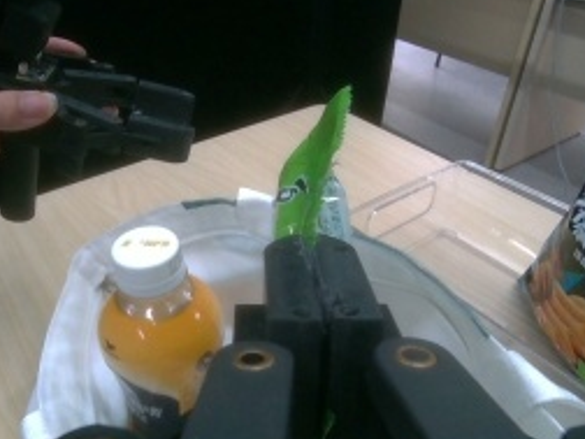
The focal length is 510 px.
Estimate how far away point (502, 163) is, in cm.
179.9
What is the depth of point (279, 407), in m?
0.061
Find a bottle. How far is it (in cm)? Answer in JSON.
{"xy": [163, 312], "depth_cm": 22.0}
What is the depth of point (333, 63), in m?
1.570
